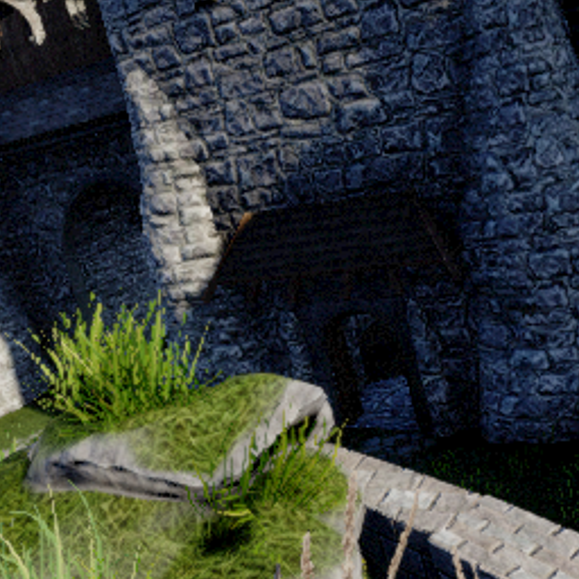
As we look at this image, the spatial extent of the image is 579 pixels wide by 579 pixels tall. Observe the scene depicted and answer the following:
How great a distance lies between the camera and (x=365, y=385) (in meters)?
19.2

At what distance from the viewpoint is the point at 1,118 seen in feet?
80.2

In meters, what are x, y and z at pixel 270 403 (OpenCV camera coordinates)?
(-0.10, 0.70, 4.89)

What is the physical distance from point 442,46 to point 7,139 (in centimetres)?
1687

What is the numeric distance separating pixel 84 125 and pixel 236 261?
29.7 feet

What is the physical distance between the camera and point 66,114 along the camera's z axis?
74.7 feet

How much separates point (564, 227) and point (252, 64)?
7.42 m

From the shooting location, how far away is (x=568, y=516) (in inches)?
444

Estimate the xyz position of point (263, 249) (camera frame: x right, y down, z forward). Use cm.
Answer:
(-50, -95, 1608)

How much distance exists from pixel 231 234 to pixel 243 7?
17.0 feet

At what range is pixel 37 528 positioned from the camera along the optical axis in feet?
15.6

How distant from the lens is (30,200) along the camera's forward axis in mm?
25782

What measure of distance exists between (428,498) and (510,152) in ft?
29.6

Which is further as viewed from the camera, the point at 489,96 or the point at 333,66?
the point at 333,66

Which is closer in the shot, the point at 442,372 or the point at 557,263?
the point at 557,263

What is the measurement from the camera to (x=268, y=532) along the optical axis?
444cm

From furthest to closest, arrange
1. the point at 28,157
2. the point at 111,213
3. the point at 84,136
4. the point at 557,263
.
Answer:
the point at 111,213 > the point at 28,157 > the point at 84,136 > the point at 557,263

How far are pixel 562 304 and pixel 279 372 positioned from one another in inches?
293

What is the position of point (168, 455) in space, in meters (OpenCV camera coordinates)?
(-0.70, 0.96, 4.69)

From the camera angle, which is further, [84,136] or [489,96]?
[84,136]

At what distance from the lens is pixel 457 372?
15204mm

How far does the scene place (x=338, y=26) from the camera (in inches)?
545

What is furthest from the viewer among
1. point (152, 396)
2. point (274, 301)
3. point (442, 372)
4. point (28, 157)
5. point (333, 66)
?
point (28, 157)
